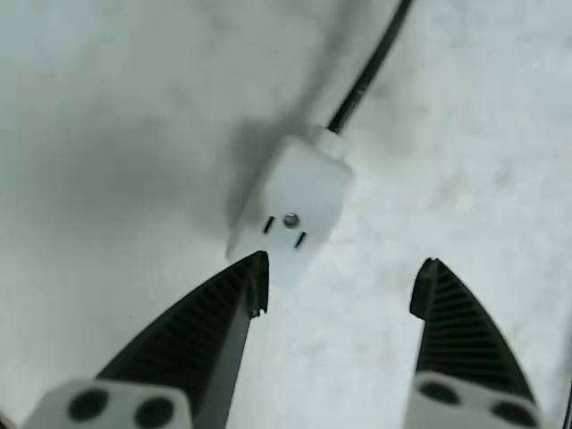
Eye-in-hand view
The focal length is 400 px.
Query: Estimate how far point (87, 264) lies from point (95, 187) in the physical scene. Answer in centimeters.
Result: Around 3.3 cm
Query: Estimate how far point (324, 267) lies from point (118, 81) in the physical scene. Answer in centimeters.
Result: Around 10.6 cm
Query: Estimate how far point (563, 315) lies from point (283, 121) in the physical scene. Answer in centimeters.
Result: Around 15.0 cm
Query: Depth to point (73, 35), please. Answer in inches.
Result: Around 5.6 in
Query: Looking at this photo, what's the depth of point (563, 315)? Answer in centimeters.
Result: Around 18.0 cm
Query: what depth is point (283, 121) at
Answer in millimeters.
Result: Around 152 mm
